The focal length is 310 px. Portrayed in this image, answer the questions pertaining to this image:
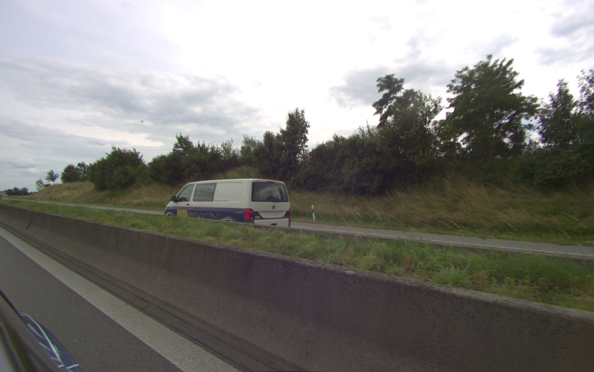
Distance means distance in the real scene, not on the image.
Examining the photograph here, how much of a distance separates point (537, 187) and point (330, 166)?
1443cm

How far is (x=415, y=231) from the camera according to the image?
11.8ft

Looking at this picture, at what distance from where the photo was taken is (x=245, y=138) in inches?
1644

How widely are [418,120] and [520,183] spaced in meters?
6.68

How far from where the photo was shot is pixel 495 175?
1893 centimetres

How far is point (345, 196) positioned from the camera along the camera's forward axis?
6.40 meters

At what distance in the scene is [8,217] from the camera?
14254 mm

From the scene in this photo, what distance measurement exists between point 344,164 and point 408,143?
17.0 feet

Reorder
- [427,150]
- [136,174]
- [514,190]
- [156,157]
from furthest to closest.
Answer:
[136,174], [156,157], [427,150], [514,190]

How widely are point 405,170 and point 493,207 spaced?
24.1 ft

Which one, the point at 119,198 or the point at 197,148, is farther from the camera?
the point at 119,198

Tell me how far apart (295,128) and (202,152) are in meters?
22.7

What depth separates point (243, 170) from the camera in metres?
38.5

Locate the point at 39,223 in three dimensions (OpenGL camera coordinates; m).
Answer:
(-8.02, -1.20, -9.78)

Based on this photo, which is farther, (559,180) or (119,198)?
(119,198)

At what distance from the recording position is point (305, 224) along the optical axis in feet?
22.4

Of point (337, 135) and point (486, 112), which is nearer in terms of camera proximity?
point (486, 112)

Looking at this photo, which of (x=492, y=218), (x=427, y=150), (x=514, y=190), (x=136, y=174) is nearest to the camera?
(x=492, y=218)

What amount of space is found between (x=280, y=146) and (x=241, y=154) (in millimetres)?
17451

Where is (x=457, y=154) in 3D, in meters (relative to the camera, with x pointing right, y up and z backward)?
(13.61, 2.46, -25.40)

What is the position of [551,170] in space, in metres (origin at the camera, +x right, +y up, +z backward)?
(13.66, 0.75, -16.25)

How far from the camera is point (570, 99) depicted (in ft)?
68.7

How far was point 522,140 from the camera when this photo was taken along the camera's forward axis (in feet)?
70.7
